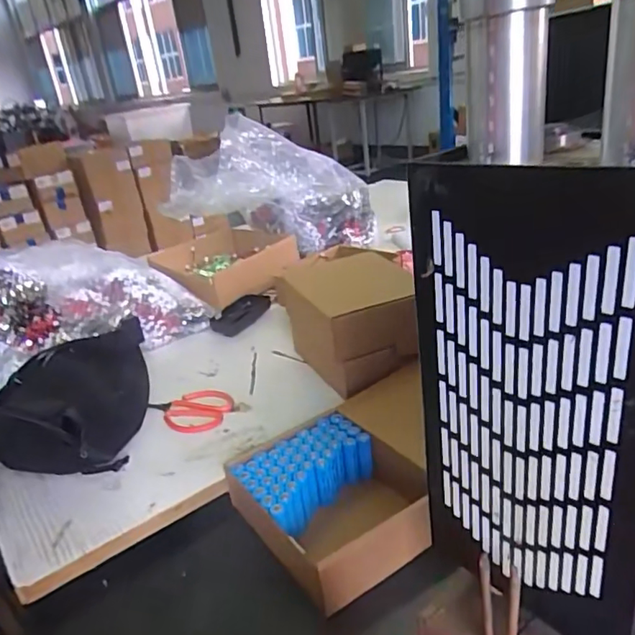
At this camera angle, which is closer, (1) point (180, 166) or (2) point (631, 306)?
(2) point (631, 306)

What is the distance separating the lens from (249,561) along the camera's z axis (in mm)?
475

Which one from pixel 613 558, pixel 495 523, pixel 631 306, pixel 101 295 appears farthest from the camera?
pixel 101 295

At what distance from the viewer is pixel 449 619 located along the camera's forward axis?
0.183 metres

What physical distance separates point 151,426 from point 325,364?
0.206 metres

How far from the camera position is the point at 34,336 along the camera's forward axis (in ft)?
2.384

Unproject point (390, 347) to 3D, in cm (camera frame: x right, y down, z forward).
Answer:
(7.9, 3.3, 59.6)

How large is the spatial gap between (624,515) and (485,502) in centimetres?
4.1

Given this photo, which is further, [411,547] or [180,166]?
[180,166]

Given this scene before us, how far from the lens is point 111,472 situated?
0.538 metres

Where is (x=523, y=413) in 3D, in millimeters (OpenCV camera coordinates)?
(51, 24, 137)

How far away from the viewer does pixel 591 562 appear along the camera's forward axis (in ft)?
0.452

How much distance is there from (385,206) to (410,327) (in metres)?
1.157

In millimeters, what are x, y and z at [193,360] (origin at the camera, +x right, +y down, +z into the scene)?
(-167, 58, 735)

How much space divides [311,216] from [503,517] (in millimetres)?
852

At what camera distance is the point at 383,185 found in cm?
167.8

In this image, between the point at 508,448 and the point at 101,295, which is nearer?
the point at 508,448

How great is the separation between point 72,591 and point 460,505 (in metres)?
0.421

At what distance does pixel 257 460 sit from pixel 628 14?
0.460 m

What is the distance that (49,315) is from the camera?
0.747 metres

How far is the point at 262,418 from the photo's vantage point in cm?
60.6

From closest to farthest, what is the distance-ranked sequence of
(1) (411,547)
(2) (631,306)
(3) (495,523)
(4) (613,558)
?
(2) (631,306), (4) (613,558), (3) (495,523), (1) (411,547)

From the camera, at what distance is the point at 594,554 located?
5.34 inches
